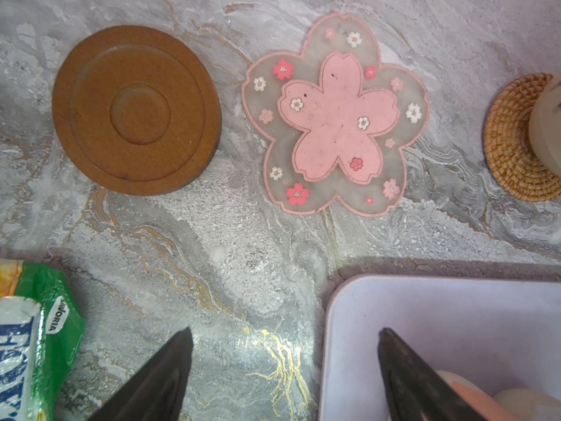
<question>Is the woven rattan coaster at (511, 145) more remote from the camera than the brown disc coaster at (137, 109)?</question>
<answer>Yes</answer>
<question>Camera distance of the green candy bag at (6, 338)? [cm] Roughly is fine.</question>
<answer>15 cm</answer>
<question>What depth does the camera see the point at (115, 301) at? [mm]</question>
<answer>180 mm</answer>
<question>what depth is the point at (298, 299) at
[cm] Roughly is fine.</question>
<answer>20 cm</answer>
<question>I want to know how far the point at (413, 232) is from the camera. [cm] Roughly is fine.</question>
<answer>20 cm</answer>
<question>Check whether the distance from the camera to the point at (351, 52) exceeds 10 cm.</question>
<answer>Yes</answer>
